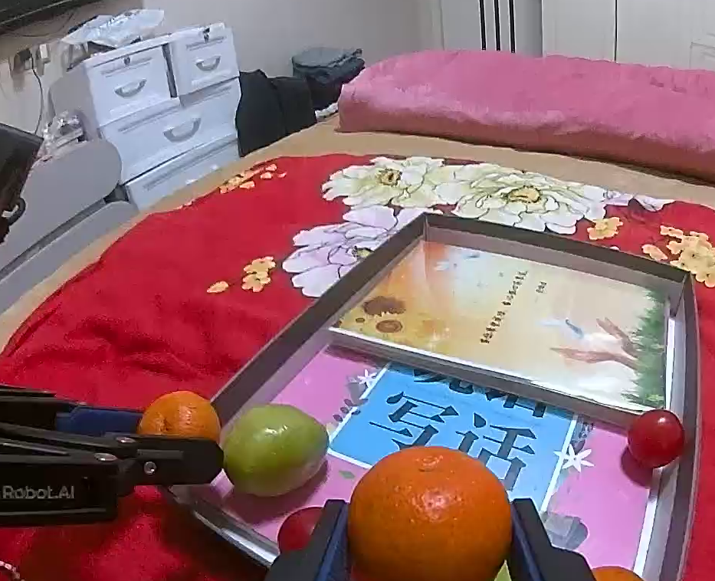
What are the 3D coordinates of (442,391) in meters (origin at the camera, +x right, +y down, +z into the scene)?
(0.047, 0.056, 0.255)

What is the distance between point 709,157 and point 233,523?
2.331 feet

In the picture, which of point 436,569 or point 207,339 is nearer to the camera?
point 436,569

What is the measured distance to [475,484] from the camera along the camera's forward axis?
0.10m

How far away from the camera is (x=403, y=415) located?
24.4cm

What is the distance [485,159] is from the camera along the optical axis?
2.090 feet

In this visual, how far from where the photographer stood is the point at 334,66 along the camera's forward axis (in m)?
2.11

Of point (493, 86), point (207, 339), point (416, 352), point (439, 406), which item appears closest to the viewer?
point (439, 406)

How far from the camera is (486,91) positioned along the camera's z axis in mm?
726

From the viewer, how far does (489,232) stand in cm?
37.5

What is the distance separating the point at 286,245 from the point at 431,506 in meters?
0.36

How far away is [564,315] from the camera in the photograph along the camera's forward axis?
0.29m

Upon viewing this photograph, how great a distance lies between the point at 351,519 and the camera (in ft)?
0.33

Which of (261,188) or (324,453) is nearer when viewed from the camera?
(324,453)

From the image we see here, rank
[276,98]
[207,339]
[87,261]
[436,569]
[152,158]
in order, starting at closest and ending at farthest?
[436,569]
[207,339]
[87,261]
[152,158]
[276,98]

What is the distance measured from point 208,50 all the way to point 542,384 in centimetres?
159.2

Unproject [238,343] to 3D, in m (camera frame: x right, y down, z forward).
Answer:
(-0.083, 0.035, 0.321)

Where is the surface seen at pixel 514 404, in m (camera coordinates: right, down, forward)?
(0.085, 0.060, 0.239)

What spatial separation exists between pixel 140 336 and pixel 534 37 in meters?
3.29

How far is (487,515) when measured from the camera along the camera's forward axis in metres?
0.09

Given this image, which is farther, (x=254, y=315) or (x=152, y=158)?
(x=152, y=158)

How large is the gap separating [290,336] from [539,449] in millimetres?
156
